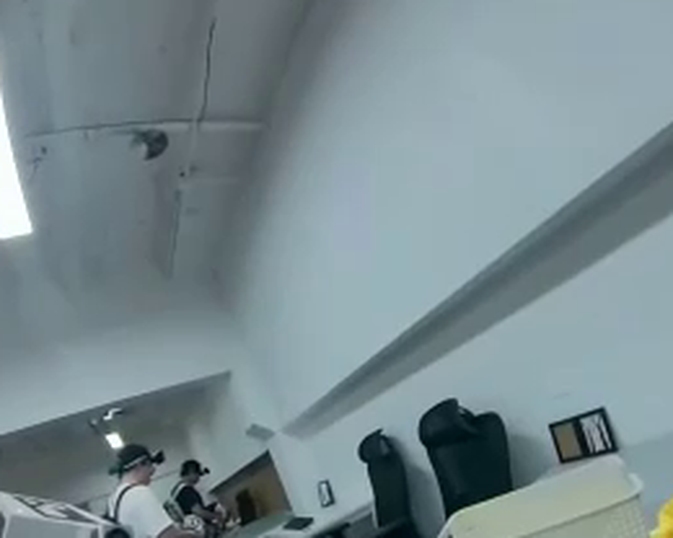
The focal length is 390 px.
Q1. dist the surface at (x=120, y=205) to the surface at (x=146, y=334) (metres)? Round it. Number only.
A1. 1.0

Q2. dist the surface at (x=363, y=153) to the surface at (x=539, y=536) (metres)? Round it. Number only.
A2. 1.6

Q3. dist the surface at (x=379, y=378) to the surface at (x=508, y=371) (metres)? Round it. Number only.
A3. 0.8

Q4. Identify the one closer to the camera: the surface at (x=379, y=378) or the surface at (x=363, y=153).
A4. surface at (x=363, y=153)

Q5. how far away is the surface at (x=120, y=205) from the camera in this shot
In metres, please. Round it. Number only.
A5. 2.6

